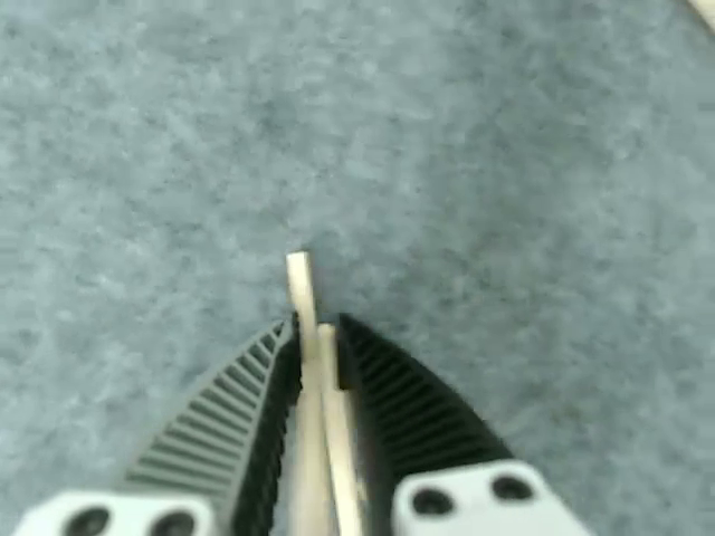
(1) how far is it pixel <70, 229> to pixel <216, 345>
[1] 0.020 m
[2] 0.041 m
[3] 0.010 m
[4] 0.083 m
Solution: 2
(2) how far is it pixel <118, 504> to pixel <431, 324>
[1] 0.120 m
[2] 0.180 m
[3] 0.080 m
[4] 0.053 m
Solution: 3
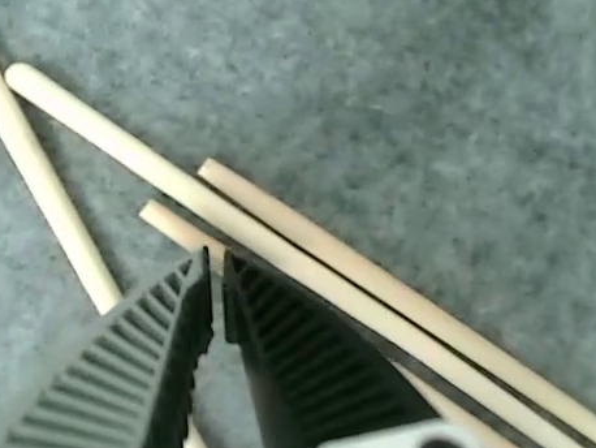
(3) how far is it pixel <65, 254> to pixel <405, 416>
[1] 0.384 m
[2] 0.038 m
[3] 0.177 m
[4] 0.082 m
Solution: 4
(4) how far is it pixel <167, 378> to pixel <478, 382>
[1] 0.084 m
[2] 0.041 m
Solution: 1
